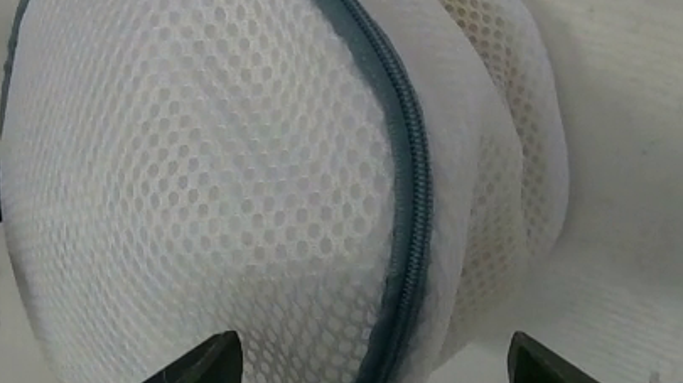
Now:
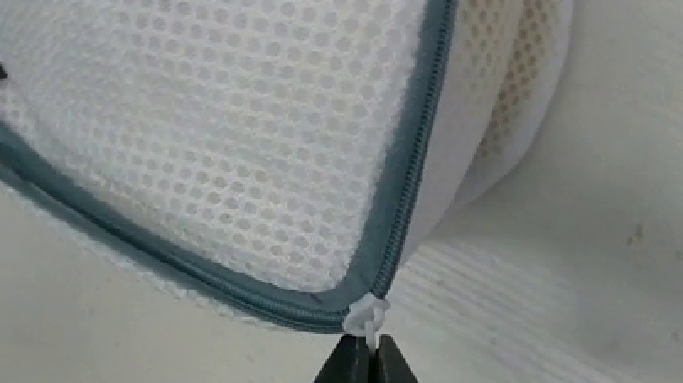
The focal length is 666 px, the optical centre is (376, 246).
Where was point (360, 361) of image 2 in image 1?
on the gripper
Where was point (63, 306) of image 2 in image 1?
out of view
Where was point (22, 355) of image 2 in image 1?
out of view
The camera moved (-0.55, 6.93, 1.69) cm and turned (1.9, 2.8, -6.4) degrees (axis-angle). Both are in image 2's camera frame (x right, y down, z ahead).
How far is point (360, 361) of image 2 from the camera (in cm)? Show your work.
In image 1: it moves with the camera, so can't triangulate
Depth by eye ≈ 12.3 cm
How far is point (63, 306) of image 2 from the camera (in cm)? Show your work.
In image 1: out of view, so can't triangulate
Depth by eye ≈ 36.0 cm
